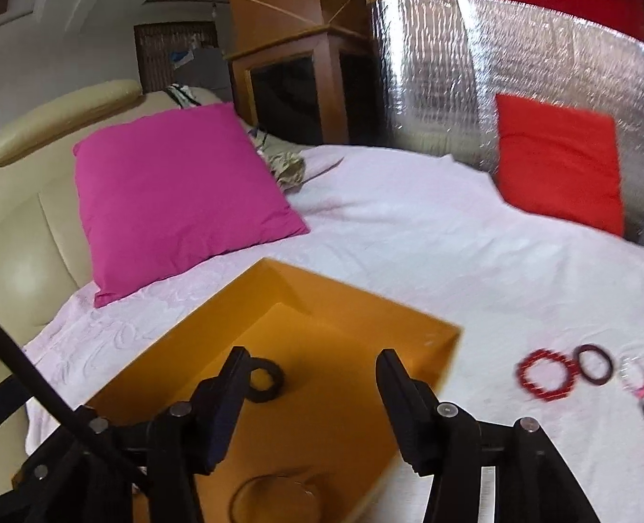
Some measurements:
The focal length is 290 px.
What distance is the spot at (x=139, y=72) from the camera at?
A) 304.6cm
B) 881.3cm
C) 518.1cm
A)
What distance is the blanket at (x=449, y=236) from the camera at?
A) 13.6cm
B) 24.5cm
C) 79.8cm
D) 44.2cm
D)
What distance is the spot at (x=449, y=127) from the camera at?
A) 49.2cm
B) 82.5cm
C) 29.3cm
B)
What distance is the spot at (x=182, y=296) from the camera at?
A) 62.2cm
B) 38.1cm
B)
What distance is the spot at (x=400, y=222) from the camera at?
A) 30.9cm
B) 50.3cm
B)
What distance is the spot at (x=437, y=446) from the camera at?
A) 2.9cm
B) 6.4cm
B)
